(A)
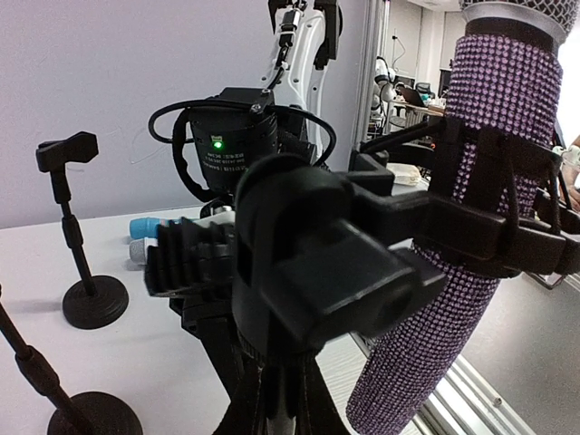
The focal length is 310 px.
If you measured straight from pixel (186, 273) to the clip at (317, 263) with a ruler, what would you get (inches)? It comes to 2.2 inches.
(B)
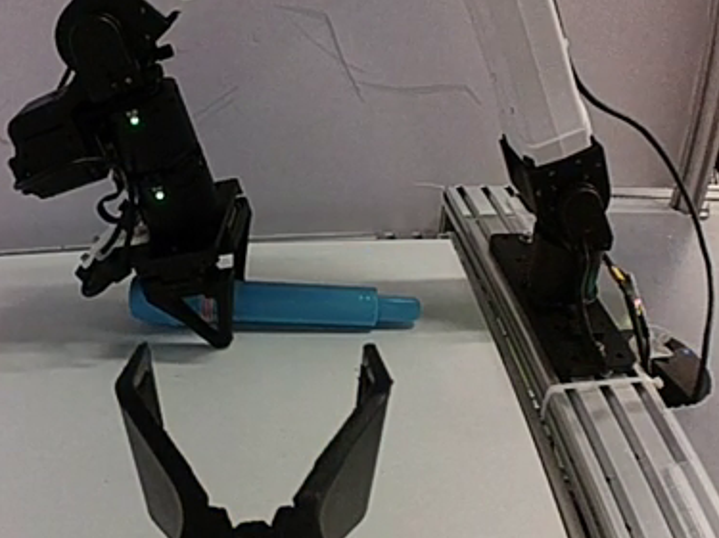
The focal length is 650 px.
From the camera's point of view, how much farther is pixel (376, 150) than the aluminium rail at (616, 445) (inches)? Around 9.7 inches deeper.
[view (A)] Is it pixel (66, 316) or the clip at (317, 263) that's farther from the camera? Pixel (66, 316), it's more distant.
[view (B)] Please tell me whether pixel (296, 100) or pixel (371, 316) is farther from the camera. I'd go with pixel (296, 100).
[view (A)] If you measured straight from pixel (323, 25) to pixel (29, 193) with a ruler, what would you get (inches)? Straight line: 28.9 inches.
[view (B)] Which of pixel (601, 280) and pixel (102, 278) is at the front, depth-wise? The nearer one is pixel (102, 278).
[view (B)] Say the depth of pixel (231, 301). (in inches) 18.3 inches, roughly.
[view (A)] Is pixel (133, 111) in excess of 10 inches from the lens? yes
